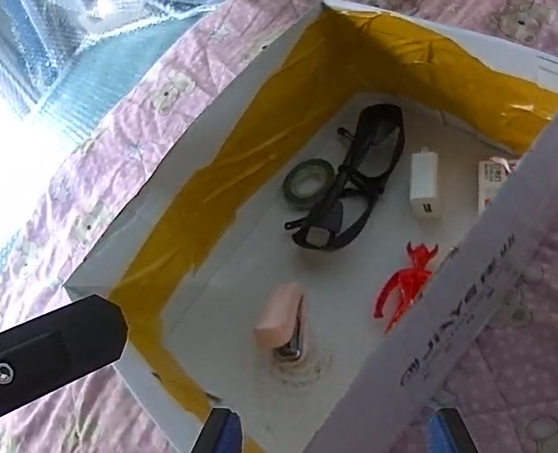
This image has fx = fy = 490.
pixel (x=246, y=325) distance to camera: 39 centimeters
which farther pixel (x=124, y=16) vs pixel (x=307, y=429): Pixel (x=124, y=16)
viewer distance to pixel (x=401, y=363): 22 centimeters
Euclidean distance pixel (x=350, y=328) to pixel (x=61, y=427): 31 centimeters
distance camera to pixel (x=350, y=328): 34 centimeters
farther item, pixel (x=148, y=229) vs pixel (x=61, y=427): Pixel (x=61, y=427)
